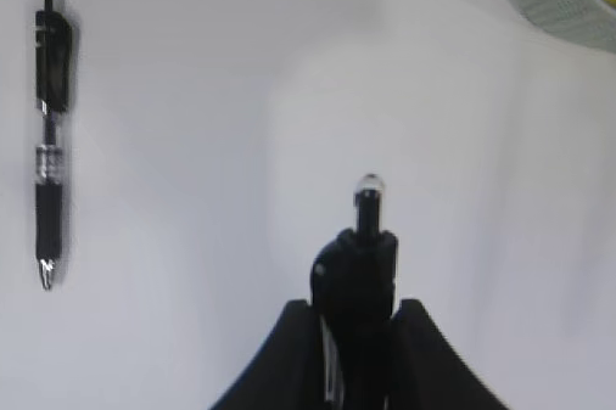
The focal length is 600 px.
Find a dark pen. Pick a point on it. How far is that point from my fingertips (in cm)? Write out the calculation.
Where the fingertips would meet: pixel (349, 317), depth ≈ 12.1 cm
Dark pen: pixel (54, 32), depth ≈ 28.9 cm
Ahead = object depth − fingertip depth = 28.9 − 12.1 = 16.8 cm
Right of the fingertips ≈ -14.4 cm
Down from the fingertips ≈ -10.2 cm
Distance = √(ahead² + right² + down²) = √(16.8² + (-14.4)² + (-10.2)²) = 24.4 cm
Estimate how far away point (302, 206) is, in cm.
31.2
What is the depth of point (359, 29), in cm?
30.8
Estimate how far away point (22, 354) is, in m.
0.306
